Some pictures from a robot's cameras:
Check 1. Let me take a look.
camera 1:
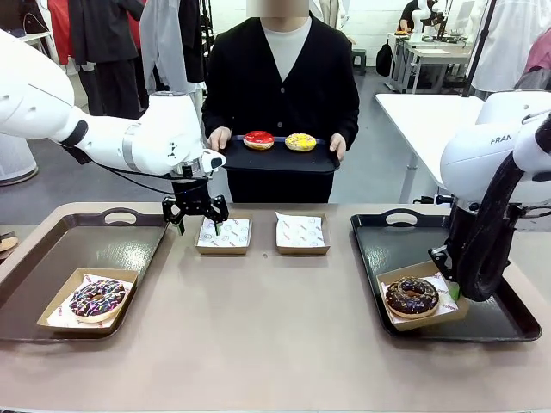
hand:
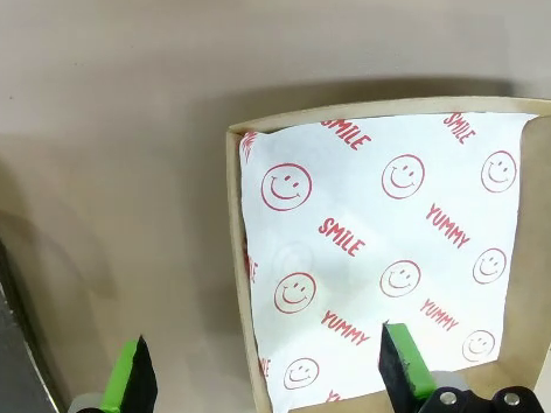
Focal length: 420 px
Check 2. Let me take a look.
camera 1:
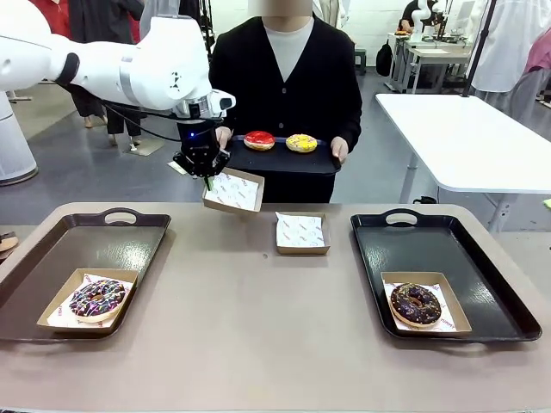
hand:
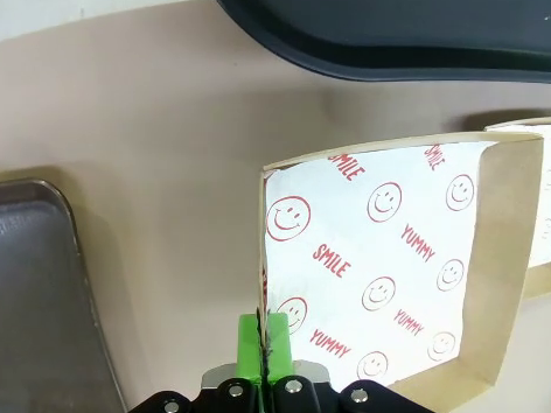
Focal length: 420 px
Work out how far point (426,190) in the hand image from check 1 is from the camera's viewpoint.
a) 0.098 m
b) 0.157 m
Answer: b
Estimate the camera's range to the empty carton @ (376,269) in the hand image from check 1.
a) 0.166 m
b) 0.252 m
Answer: a
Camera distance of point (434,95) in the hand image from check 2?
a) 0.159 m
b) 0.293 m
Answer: b
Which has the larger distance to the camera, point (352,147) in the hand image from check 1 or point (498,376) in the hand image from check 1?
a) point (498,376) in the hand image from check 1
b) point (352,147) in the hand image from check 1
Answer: a
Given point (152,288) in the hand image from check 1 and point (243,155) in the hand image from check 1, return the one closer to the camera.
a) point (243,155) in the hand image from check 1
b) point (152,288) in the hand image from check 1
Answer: a
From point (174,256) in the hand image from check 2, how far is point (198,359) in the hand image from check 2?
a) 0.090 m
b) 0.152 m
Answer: a
